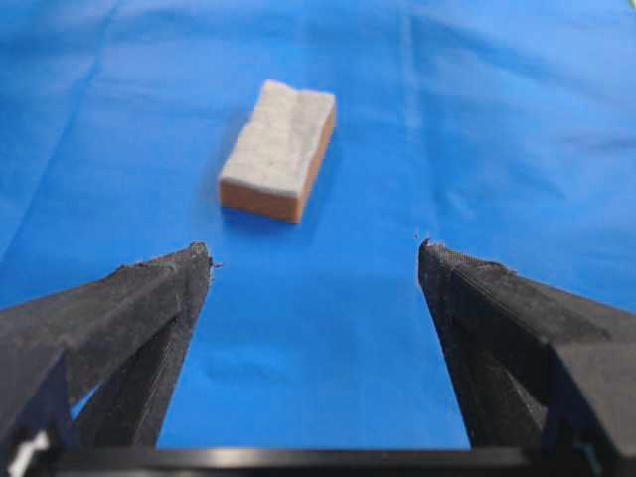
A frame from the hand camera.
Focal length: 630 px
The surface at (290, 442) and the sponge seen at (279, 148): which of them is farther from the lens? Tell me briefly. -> The sponge seen at (279, 148) is the farther one.
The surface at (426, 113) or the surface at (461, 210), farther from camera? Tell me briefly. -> The surface at (426, 113).
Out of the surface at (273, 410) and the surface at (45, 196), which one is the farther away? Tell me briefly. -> the surface at (45, 196)
